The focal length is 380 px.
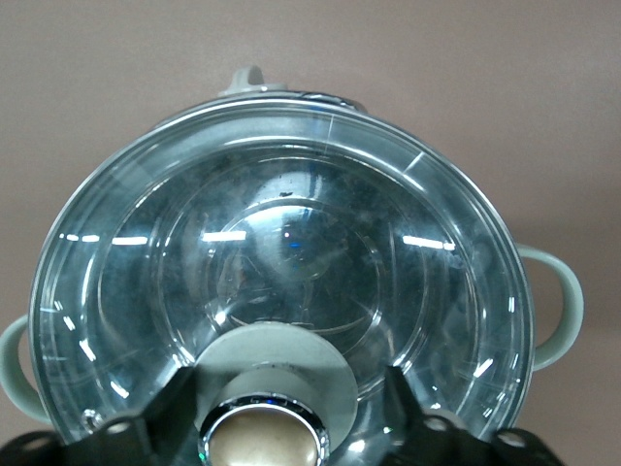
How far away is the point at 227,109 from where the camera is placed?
15.3 cm

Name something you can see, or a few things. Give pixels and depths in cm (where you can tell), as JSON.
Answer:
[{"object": "tan knob", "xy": [266, 443], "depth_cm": 12.8}, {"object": "loop handle", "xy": [567, 307]}, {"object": "lid", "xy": [282, 243], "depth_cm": 18.3}]

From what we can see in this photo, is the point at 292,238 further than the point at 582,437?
No

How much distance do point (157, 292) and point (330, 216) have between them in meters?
0.096

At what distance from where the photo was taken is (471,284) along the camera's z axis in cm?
17.2

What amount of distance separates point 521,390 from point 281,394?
116 millimetres

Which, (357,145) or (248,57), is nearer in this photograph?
(357,145)

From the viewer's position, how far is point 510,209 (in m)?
0.301

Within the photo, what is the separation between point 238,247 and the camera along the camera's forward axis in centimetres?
18.4

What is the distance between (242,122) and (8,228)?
277 mm

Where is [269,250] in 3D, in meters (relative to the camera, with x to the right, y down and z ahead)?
(-0.022, 0.007, 0.183)

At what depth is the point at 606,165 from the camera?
29.1 centimetres

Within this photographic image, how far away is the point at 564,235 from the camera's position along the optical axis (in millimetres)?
305

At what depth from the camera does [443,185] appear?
0.535 ft

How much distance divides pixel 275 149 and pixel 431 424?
0.400 ft

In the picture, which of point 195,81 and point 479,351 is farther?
point 195,81

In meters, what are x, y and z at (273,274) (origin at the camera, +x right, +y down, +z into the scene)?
(-0.020, 0.018, 0.186)

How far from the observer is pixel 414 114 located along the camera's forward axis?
285 millimetres
